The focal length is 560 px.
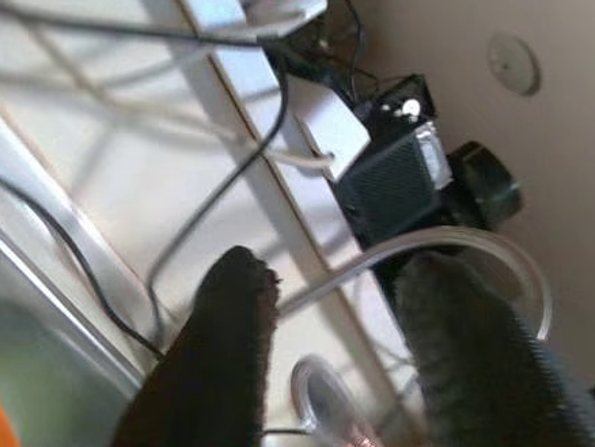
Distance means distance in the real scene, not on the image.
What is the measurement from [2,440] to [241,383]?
0.393 ft

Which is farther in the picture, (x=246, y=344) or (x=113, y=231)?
(x=113, y=231)

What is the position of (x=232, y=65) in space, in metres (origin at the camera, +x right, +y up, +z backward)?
(-0.051, 0.125, -0.438)

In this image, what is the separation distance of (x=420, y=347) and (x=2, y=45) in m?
0.42

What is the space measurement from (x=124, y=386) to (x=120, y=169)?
18.3cm

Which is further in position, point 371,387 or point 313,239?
point 371,387

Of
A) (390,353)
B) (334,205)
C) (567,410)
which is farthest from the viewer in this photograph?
(390,353)

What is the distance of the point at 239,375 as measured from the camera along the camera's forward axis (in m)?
0.07

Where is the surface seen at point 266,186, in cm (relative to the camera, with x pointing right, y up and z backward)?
(-3.0, 3.5, -52.7)

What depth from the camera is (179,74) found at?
0.46 meters

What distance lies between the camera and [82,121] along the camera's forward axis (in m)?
0.44

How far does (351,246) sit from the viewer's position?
1.819 feet

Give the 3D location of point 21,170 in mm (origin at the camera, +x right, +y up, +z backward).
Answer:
(-219, 42, -431)

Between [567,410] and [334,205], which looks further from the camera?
[334,205]

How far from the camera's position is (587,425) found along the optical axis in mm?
61

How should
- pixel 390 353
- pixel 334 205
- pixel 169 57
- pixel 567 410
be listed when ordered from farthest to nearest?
pixel 390 353 → pixel 334 205 → pixel 169 57 → pixel 567 410

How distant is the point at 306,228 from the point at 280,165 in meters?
0.08

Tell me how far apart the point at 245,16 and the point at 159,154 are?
0.449ft

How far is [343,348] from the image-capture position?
0.66 m

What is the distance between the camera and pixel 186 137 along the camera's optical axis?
0.48m

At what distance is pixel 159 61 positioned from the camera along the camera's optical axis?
444 mm

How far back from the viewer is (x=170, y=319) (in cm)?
54.4

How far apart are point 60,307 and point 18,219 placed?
0.08 metres
